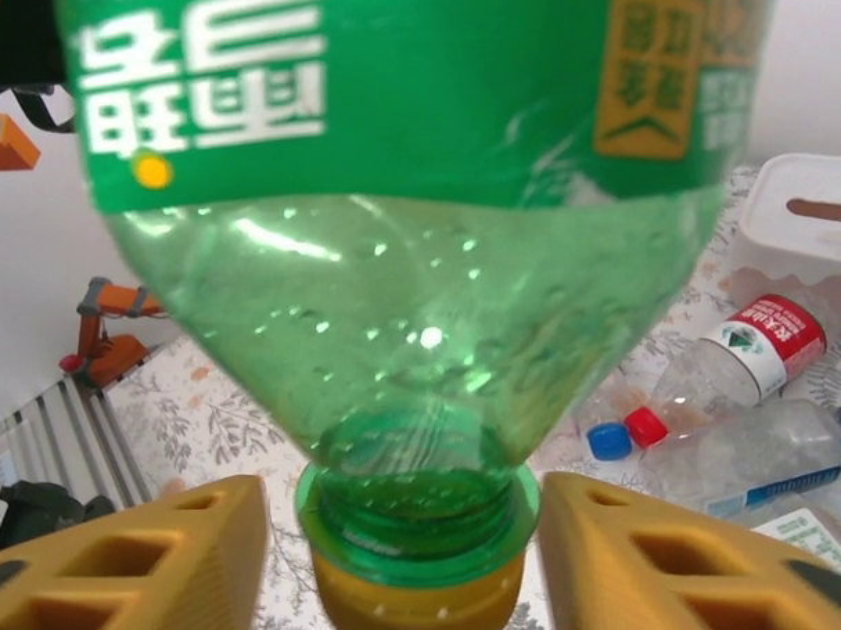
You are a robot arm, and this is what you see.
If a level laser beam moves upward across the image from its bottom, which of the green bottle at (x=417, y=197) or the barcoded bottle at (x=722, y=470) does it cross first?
The barcoded bottle.
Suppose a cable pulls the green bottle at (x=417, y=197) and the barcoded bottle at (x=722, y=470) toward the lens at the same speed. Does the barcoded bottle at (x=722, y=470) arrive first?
No.
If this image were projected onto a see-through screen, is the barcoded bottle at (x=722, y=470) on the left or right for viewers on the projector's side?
Right.
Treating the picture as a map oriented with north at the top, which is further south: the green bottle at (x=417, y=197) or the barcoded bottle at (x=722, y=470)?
The barcoded bottle.
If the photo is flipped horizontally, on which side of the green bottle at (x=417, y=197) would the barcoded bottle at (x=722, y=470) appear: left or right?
Left.
